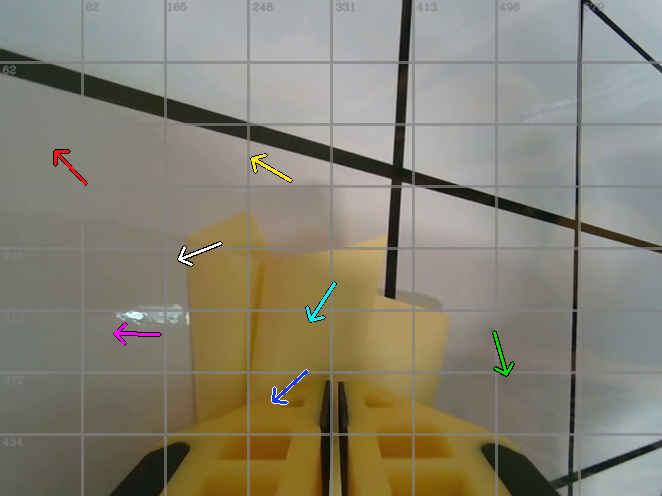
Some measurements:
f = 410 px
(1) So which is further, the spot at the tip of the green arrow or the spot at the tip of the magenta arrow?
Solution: The spot at the tip of the green arrow
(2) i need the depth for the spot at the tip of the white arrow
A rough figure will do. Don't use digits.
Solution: Eighty millimetres
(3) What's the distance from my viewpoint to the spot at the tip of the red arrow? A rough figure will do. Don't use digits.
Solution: Sixty-nine millimetres
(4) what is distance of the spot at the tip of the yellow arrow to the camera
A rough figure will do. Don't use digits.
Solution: Eighty-nine millimetres
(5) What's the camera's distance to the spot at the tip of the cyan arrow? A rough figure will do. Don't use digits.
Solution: Ninety-four millimetres
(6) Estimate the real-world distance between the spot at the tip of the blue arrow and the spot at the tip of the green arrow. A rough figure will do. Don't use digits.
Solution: Ninety-two millimetres
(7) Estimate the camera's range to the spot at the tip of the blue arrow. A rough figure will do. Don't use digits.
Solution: Seventy-nine millimetres
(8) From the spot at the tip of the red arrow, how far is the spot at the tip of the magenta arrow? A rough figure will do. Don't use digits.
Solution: Thirty-three millimetres
